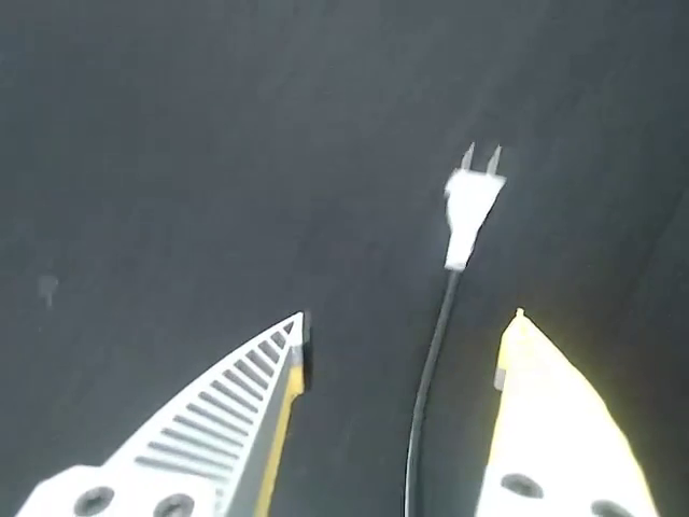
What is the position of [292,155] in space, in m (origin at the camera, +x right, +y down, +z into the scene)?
(-0.020, -0.048, 0.244)

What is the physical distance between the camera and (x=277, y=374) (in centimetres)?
10.5

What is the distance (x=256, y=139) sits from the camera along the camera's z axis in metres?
0.246

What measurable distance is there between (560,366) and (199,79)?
0.716 ft

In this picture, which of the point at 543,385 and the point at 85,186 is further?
the point at 85,186

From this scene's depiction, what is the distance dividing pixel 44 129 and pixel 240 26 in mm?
113

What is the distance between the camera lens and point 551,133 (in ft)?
0.779

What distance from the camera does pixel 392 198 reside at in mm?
239

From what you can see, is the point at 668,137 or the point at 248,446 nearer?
the point at 248,446

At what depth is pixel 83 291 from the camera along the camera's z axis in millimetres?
242

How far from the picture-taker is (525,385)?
0.097 meters

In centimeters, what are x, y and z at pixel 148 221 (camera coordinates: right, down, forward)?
(-9.2, -1.5, 24.4)

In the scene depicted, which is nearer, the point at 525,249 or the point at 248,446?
the point at 248,446

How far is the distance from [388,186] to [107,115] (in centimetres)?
14.7

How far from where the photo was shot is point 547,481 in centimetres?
7.3

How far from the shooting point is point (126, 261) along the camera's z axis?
242 millimetres

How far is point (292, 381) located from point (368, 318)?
0.123 metres
